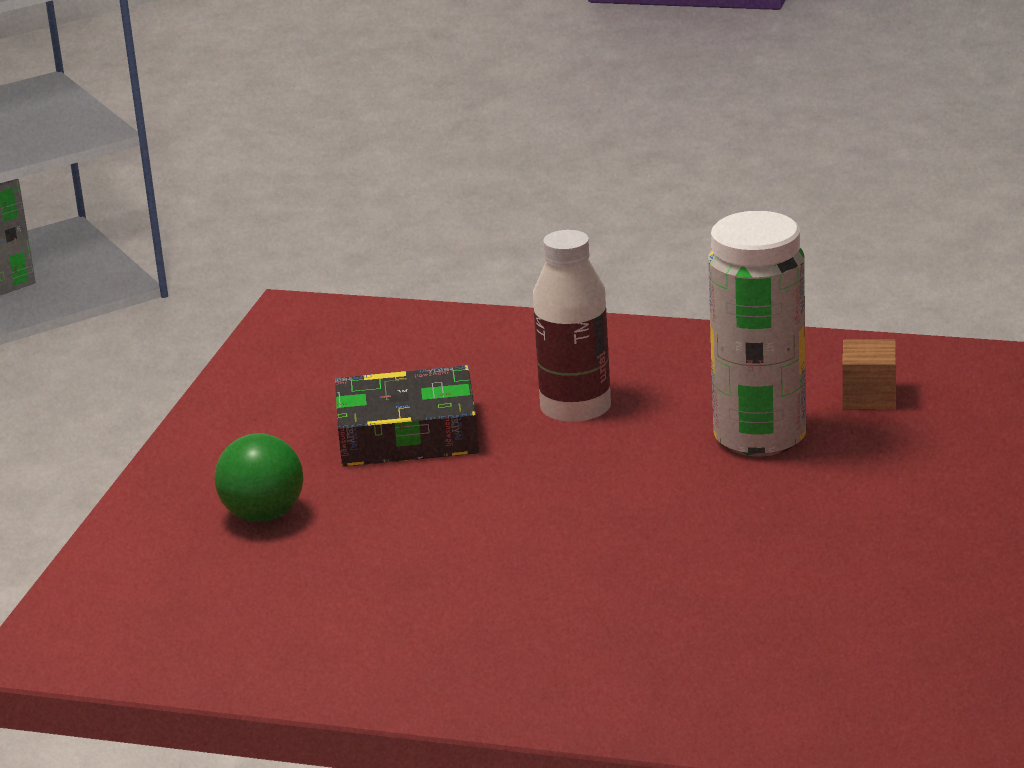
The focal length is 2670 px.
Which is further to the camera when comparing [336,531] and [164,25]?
[164,25]

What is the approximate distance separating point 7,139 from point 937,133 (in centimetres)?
137.5

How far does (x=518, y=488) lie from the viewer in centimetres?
173.3

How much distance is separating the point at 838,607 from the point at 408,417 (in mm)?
336

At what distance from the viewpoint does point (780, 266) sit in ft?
5.53

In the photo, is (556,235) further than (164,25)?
No

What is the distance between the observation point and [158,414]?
11.004 ft

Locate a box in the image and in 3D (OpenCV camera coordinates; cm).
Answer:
[406,416], at (-7.0, 2.2, 176.5)

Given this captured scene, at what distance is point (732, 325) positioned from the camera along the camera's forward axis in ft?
5.59

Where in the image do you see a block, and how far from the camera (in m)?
[869,374], 1.782 m

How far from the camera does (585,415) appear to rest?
1806 mm

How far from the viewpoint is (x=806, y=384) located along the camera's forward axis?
1832mm

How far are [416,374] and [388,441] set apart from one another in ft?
0.23

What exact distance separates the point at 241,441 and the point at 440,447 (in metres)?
0.14

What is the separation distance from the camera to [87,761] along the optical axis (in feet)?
8.89

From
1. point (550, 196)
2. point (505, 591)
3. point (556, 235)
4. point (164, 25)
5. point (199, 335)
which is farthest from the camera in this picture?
point (164, 25)

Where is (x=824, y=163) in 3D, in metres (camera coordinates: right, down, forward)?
(0.458, -0.323, 3.908)

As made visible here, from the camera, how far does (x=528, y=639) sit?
1.58m

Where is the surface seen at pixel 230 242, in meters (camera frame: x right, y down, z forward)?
(-0.401, -0.201, 3.795)
